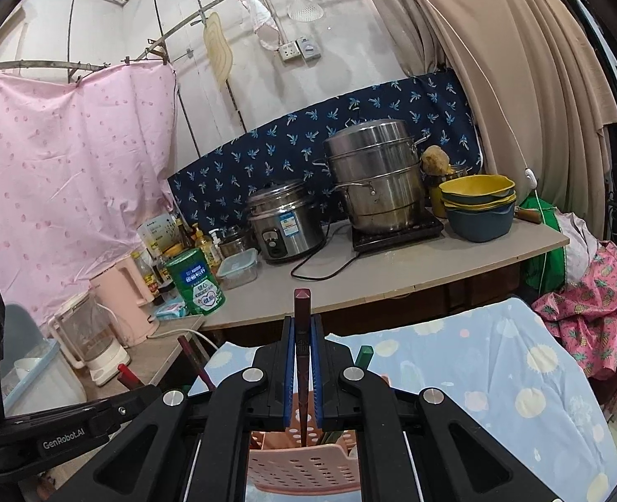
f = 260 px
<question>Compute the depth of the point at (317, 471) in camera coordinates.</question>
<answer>The depth is 17.7 cm.</answer>
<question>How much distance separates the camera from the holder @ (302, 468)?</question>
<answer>17.4 cm, roughly.</answer>
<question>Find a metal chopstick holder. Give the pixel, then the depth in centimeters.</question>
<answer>This photo doesn't show any metal chopstick holder.</answer>
